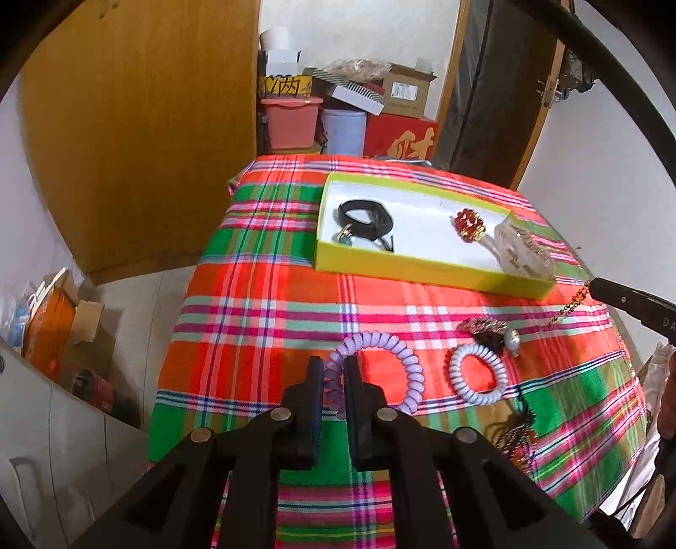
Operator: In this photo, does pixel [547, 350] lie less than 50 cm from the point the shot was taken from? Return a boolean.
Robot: True
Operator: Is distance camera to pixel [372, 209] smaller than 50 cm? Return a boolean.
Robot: True
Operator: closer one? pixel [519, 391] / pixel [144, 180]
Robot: Pixel [519, 391]
